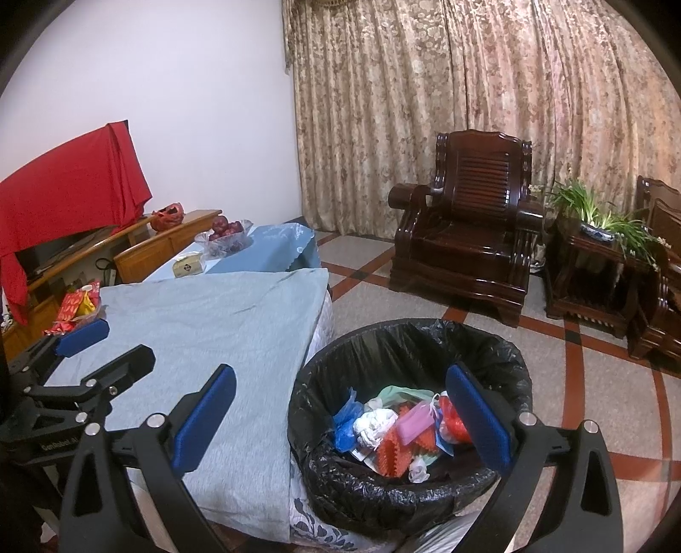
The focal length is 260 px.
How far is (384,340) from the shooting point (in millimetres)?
462

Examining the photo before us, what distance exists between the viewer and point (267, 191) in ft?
7.81

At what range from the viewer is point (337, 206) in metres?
2.53

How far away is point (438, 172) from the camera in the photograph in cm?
161.7

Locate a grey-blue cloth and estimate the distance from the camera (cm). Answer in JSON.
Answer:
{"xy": [213, 323], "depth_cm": 56.0}

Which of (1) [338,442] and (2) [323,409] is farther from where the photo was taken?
(1) [338,442]

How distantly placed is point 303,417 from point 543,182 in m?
1.98

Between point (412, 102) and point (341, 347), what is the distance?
6.876ft

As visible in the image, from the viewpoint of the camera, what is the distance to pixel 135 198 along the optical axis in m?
1.13

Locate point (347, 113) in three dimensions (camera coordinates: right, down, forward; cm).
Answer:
(5.6, -162.6, 201.9)

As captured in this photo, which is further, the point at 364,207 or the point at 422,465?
the point at 364,207

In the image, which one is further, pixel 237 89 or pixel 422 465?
pixel 237 89

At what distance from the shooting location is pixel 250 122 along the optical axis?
1.97 metres

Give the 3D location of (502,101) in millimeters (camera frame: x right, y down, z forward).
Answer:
(1138, -1335, 1213)

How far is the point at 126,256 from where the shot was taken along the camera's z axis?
44.81 inches

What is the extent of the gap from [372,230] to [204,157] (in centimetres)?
167.6

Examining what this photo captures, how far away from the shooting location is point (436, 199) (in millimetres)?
1656

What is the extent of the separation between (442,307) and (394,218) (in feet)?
3.89

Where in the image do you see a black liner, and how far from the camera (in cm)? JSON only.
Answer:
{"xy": [489, 349], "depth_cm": 36.4}
